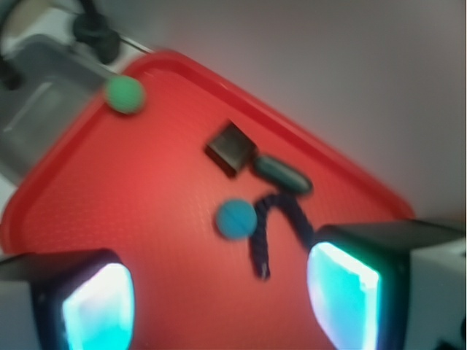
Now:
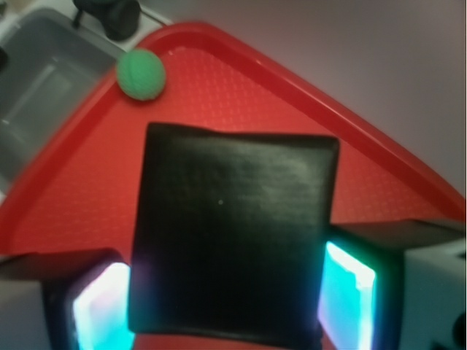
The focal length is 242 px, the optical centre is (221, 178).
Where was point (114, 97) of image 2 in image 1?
[103, 111]
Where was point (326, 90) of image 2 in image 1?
[273, 105]
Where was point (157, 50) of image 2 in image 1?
[140, 73]
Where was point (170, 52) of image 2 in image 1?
[150, 75]
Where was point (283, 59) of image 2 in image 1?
[240, 81]
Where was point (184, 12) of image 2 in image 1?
[162, 43]
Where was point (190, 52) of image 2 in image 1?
[167, 75]
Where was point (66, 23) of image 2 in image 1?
[61, 48]
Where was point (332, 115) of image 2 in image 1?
[277, 124]
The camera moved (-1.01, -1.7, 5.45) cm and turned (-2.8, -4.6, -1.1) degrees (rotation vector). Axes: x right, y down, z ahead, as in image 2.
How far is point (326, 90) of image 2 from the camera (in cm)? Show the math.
Match in image 1: (273, 105)
Lens distortion: small
Corrected for the turn = (273, 105) rotated by (2.8, 4.6, 1.1) degrees = (296, 91)
Shift in x = 296 - 326 = -30 px
Pixels from centre = 296 - 221 = 75 px
Depth = (focal length * move right - pixels from centre * move ahead) / shift = (242 * (-1.01) - 75 * 5.45) / (-30) = (-244.42 - 408.75) / (-30) = -653.17 / (-30) = 21.8 cm
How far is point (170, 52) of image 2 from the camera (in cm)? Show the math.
Match in image 1: (150, 75)
Lens distortion: small
Corrected for the turn = (150, 75) rotated by (2.8, 4.6, 1.1) degrees = (171, 62)
Shift in y = 62 - 52 = 10 px
Pixels from centre = 62 - 178 = -116 px
Depth = (focal length * move down - pixels from centre * move ahead) / shift = (242 * (-1.7) - (-116) * 5.45) / 10 = (-411.4 - (-632.2)) / 10 = 220.8 / 10 = 22.1 cm
